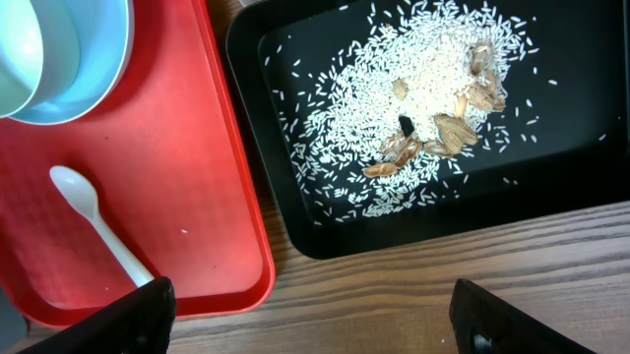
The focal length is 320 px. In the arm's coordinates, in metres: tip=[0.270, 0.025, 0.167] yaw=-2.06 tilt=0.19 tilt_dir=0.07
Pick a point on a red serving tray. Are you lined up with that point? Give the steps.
Red serving tray: pixel (154, 147)
Spot straight below the gripper: (334, 162)
Offset right in the picture ≈ -0.159 m
Offset up in the picture ≈ 0.008 m
Picture right, in the arm's axes = (cos(yaw), sin(yaw)) = (cos(-2.06), sin(-2.06)) = (-0.470, -0.883)
Picture up, in the arm's axes = (-sin(yaw), cos(yaw)) = (0.883, -0.470)
Move = offset right × picture right + offset up × picture up = -0.159 × (-0.470, -0.883) + 0.008 × (0.883, -0.470) = (0.082, 0.137) m
Goal = tip + move = (0.270, 0.025) + (0.082, 0.137) = (0.352, 0.162) m
Distance to move = √(0.082² + 0.137²) = 0.160 m
Lined up (within 0.02 m)? 0.160 ≥ 0.02, so no
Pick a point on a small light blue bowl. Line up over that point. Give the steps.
Small light blue bowl: pixel (101, 16)
Spot straight below the gripper: (334, 162)
Offset right in the picture ≈ -0.183 m
Offset up in the picture ≈ 0.113 m
Picture right, in the arm's axes = (cos(yaw), sin(yaw)) = (cos(-2.06), sin(-2.06)) = (-0.470, -0.883)
Picture up, in the arm's axes = (-sin(yaw), cos(yaw)) = (0.883, -0.470)
Move = offset right × picture right + offset up × picture up = -0.183 × (-0.470, -0.883) + 0.113 × (0.883, -0.470) = (0.186, 0.108) m
Goal = tip + move = (0.270, 0.025) + (0.186, 0.108) = (0.456, 0.133) m
Distance to move = √(0.186² + 0.108²) = 0.215 m
Lined up to begin with (within 0.02 m)? 0.215 ≥ 0.02, so no
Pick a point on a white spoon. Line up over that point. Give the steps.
White spoon: pixel (73, 185)
Spot straight below the gripper: (334, 162)
Offset right in the picture ≈ -0.238 m
Offset up in the picture ≈ -0.027 m
Picture right, in the arm's axes = (cos(yaw), sin(yaw)) = (cos(-2.06), sin(-2.06)) = (-0.470, -0.883)
Picture up, in the arm's axes = (-sin(yaw), cos(yaw)) = (0.883, -0.470)
Move = offset right × picture right + offset up × picture up = -0.238 × (-0.470, -0.883) + (-0.027) × (0.883, -0.470) = (0.088, 0.223) m
Goal = tip + move = (0.270, 0.025) + (0.088, 0.223) = (0.358, 0.248) m
Distance to move = √(0.088² + 0.223²) = 0.240 m
Lined up to begin with (within 0.02 m)? 0.240 ≥ 0.02, so no
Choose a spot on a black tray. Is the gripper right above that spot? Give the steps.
Black tray: pixel (569, 170)
Spot straight below the gripper: (334, 162)
Offset right in the picture ≈ 0.179 m
Offset up in the picture ≈ -0.001 m
Picture right, in the arm's axes = (cos(yaw), sin(yaw)) = (cos(-2.06), sin(-2.06)) = (-0.470, -0.883)
Picture up, in the arm's axes = (-sin(yaw), cos(yaw)) = (0.883, -0.470)
Move = offset right × picture right + offset up × picture up = 0.179 × (-0.470, -0.883) + (-0.001) × (0.883, -0.470) = (-0.085, -0.158) m
Goal = tip + move = (0.270, 0.025) + (-0.085, -0.158) = (0.185, -0.133) m
Distance to move = √((-0.085)² + (-0.158)²) = 0.179 m
Lined up (within 0.02 m)? 0.179 ≥ 0.02, so no
